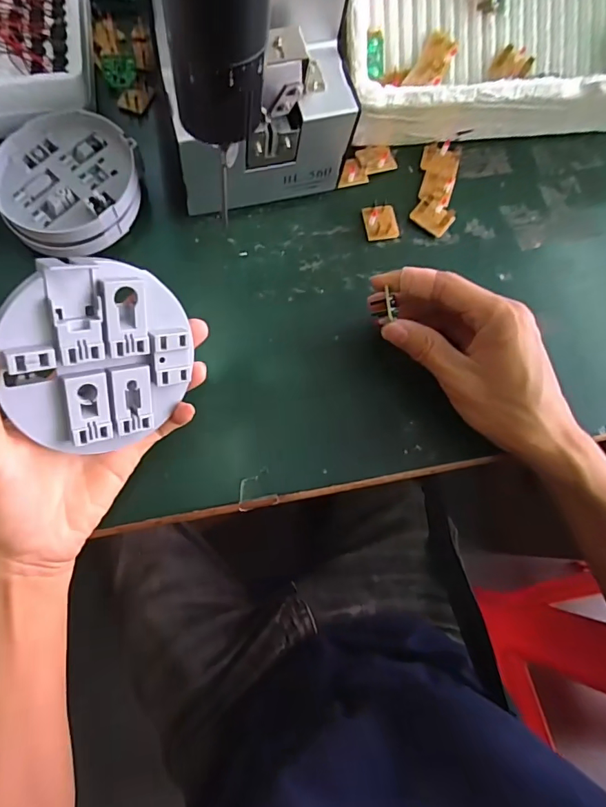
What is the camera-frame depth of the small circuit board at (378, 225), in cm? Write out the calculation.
Edge pixels: (377, 205), (384, 241)
Real span across the line of sight ≈ 2.9 cm
Span in the image = √((384 - 377)² + (241 - 205)²) = 37 px
Focal length ≈ 460 px
Distance from the camera = focal length × real span / span in the image = 460 × 2.9 / 37 = 36.1 cm
